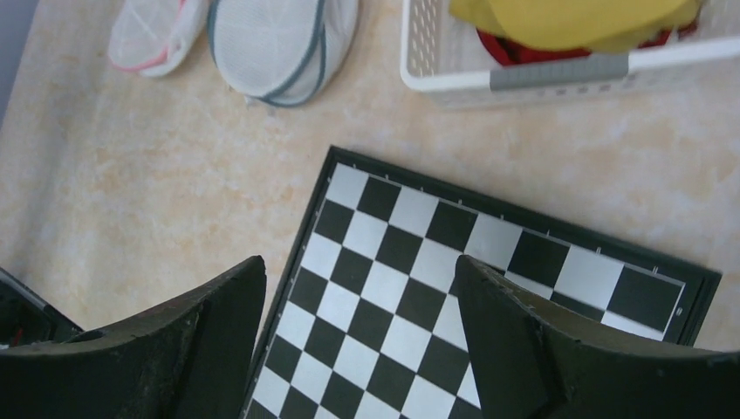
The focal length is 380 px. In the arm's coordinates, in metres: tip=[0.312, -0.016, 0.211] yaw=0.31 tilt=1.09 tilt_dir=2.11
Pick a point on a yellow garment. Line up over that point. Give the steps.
Yellow garment: pixel (553, 25)
Spot straight below the gripper: (454, 271)
Error right in the picture: about 0.090 m
Error up in the picture: about 0.182 m
Picture right, in the arm's axes = (cos(yaw), sin(yaw)) = (cos(0.31), sin(0.31)) = (0.952, 0.305)
Picture up, in the arm's axes = (-sin(yaw), cos(yaw)) = (-0.305, 0.952)
Move = error right * picture right + error up * picture up = 0.090 * (0.952, 0.305) + 0.182 * (-0.305, 0.952) = (0.030, 0.201) m
Goal = tip + move = (0.312, -0.016) + (0.030, 0.201) = (0.342, 0.185) m
Distance to move = sqrt(0.030^2 + 0.201^2) = 0.203 m
Already lined up (within 0.02 m)? 0.203 >= 0.02, so no
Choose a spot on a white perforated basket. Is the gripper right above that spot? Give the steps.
White perforated basket: pixel (674, 65)
Spot straight below the gripper: (454, 271)
Error right in the picture: about 0.148 m
Error up in the picture: about 0.117 m
Picture right, in the arm's axes = (cos(yaw), sin(yaw)) = (cos(0.31), sin(0.31)) = (0.952, 0.305)
Picture up, in the arm's axes = (-sin(yaw), cos(yaw)) = (-0.305, 0.952)
Move = error right * picture right + error up * picture up = 0.148 * (0.952, 0.305) + 0.117 * (-0.305, 0.952) = (0.105, 0.157) m
Goal = tip + move = (0.312, -0.016) + (0.105, 0.157) = (0.417, 0.141) m
Distance to move = sqrt(0.105^2 + 0.157^2) = 0.189 m
Lined up (within 0.02 m)? 0.189 >= 0.02, so no
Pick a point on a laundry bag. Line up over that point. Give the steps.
Laundry bag: pixel (281, 39)
Spot straight below the gripper: (454, 271)
Error right in the picture: about -0.171 m
Error up in the picture: about 0.248 m
Picture right, in the arm's axes = (cos(yaw), sin(yaw)) = (cos(0.31), sin(0.31)) = (0.952, 0.305)
Picture up, in the arm's axes = (-sin(yaw), cos(yaw)) = (-0.305, 0.952)
Move = error right * picture right + error up * picture up = -0.171 * (0.952, 0.305) + 0.248 * (-0.305, 0.952) = (-0.238, 0.184) m
Goal = tip + move = (0.312, -0.016) + (-0.238, 0.184) = (0.074, 0.168) m
Distance to move = sqrt((-0.238)^2 + 0.184^2) = 0.301 m
Already lined up (within 0.02 m)? 0.301 >= 0.02, so no
